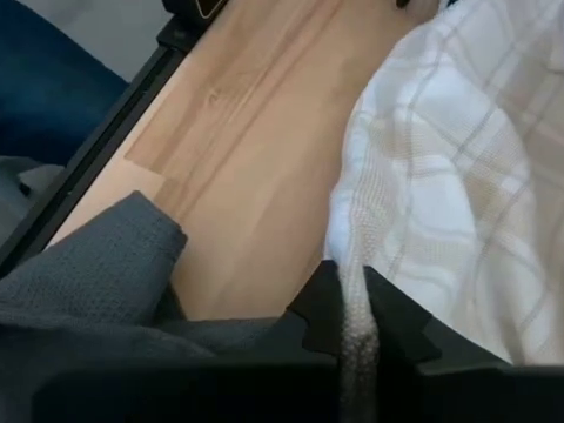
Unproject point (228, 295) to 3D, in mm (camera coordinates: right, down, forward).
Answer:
(-27, 44, 200)

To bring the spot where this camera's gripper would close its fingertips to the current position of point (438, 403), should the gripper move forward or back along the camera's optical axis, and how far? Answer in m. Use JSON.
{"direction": "back", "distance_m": 0.060}

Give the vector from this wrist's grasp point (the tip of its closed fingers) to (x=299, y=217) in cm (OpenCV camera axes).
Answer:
(-0.9, -1.6, 10.6)

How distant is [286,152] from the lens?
0.230 m

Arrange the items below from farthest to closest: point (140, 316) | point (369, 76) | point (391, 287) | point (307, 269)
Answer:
point (369, 76) → point (307, 269) → point (140, 316) → point (391, 287)

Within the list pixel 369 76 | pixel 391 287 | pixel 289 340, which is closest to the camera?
pixel 289 340

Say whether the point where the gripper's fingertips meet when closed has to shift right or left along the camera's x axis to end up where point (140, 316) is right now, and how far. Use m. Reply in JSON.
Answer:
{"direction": "left", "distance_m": 0.079}

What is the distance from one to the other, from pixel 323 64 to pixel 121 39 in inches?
52.61

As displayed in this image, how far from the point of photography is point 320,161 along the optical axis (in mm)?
227

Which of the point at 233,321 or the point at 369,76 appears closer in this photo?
the point at 233,321

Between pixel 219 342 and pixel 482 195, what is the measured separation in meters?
0.151

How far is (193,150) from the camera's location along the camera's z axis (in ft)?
0.756

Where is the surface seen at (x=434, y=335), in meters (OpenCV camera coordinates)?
(0.026, 0.021, 0.063)

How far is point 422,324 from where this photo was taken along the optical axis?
67 mm

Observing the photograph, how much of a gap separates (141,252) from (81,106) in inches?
17.61

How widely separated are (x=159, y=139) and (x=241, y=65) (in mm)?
74

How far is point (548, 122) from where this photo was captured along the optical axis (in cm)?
20.4

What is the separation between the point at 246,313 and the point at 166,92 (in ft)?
0.483

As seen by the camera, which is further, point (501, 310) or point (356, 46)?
point (356, 46)

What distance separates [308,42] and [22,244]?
0.212 m

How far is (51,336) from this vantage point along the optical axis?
14.4 cm

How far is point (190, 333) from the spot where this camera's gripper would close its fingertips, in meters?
0.101

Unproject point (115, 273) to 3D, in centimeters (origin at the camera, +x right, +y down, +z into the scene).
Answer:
(-7.0, 2.6, 16.5)

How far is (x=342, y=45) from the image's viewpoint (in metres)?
0.260

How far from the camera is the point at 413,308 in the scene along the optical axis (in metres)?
0.075

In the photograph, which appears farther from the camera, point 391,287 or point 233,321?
point 233,321

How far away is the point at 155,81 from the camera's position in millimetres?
249
